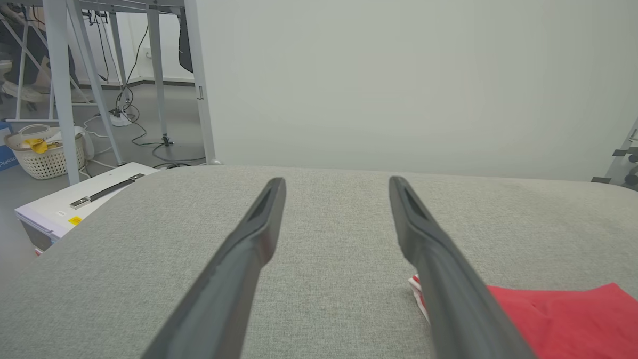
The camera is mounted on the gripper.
Quick one: depth of the spot at pixel (155, 161)?
Answer:
1.158 m
Which is farther away in this picture, the spot at pixel (487, 172) or the spot at pixel (415, 234)?
Answer:
The spot at pixel (487, 172)
Distance of the spot at pixel (155, 161) relative to the spot at pixel (371, 356)?
Answer:
1.243 m
Compared to the spot at pixel (371, 356), how much farther from the lens is the spot at pixel (595, 156)?
Answer:
0.437 m
I'd like the distance from the camera to the spot at pixel (93, 47).
Answer:
1.843 m
Distance of the spot at pixel (209, 208) from the lens?
Answer:
0.348 m
